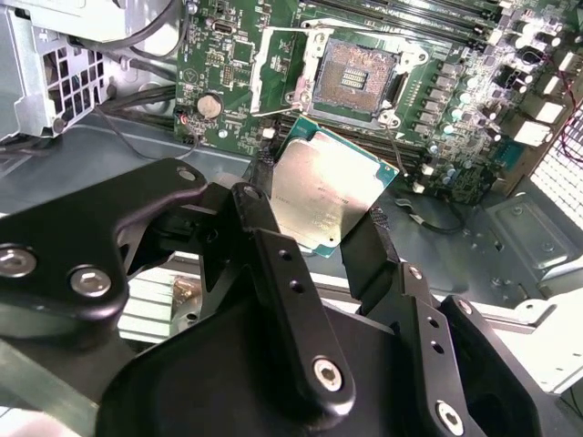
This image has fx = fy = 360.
Please compute the straight-line distance between the surface at x=94, y=178 and the surface at x=271, y=157.
Answer: approximately 0.177 metres
Tell me how far it is between the surface at x=419, y=167 and the surface at x=44, y=143.
Answer: approximately 0.309 metres
Please report how much more distance separates the camera from the surface at x=419, y=167 than from the surface at x=358, y=330.
Answer: approximately 0.239 metres
